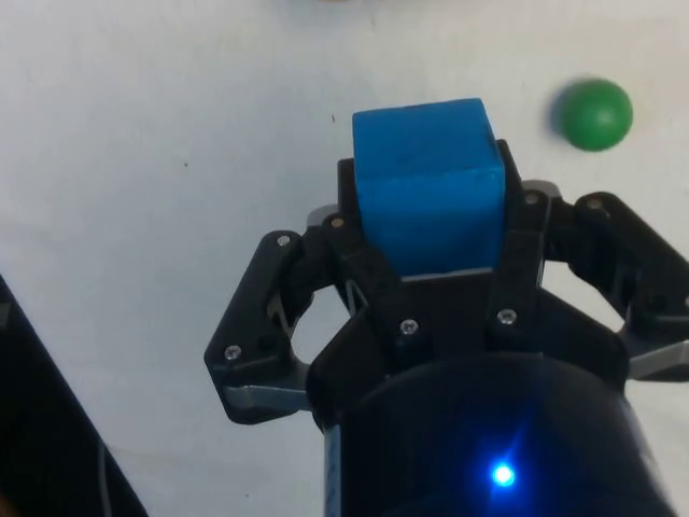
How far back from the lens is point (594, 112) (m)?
roughly 0.40 m
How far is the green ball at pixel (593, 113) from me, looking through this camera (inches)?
roughly 16 in
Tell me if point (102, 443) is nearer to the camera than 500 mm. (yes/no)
no
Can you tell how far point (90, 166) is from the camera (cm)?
roughly 47 cm
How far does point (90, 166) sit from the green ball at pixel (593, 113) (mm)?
roughly 341 mm
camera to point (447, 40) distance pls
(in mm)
roughly 408 mm
